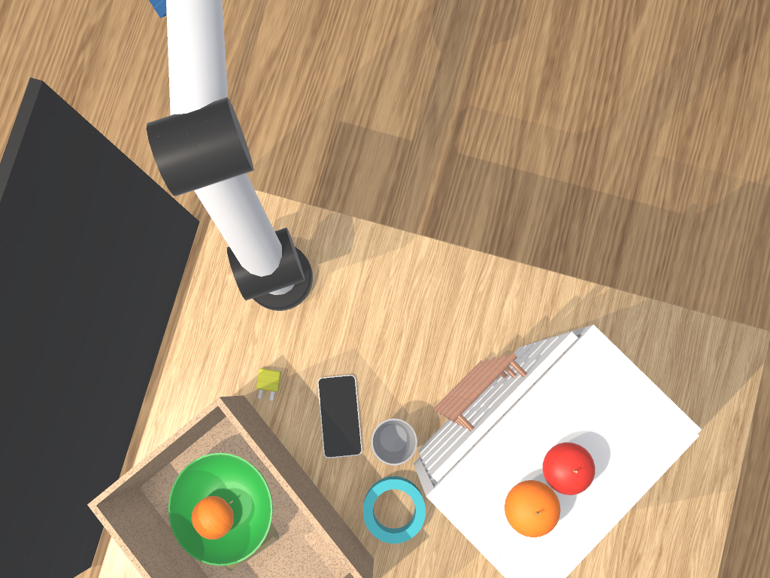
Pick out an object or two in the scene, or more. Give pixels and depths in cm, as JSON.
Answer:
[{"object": "phone", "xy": [340, 416], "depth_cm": 144.2}]

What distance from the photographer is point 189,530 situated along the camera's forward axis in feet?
4.458

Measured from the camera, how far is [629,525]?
4.680ft

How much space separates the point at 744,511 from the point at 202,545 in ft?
4.948

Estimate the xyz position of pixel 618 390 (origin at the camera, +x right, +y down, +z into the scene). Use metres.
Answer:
(0.304, 0.132, 1.018)

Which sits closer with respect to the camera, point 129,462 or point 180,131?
point 180,131

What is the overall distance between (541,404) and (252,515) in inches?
24.04

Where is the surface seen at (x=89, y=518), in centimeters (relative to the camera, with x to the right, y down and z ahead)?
(-74.6, 57.9, 197.9)

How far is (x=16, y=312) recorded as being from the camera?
1317mm

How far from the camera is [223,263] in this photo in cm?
148.6

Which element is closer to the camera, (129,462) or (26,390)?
(26,390)

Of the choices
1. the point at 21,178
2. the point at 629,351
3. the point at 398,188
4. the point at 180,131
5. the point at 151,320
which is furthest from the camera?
the point at 398,188

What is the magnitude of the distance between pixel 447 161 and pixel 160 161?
4.577 ft

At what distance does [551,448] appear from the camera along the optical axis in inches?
38.68

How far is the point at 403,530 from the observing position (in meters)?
1.382

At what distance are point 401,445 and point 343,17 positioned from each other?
4.545ft

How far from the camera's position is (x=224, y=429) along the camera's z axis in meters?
1.444

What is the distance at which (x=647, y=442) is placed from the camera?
1010 mm
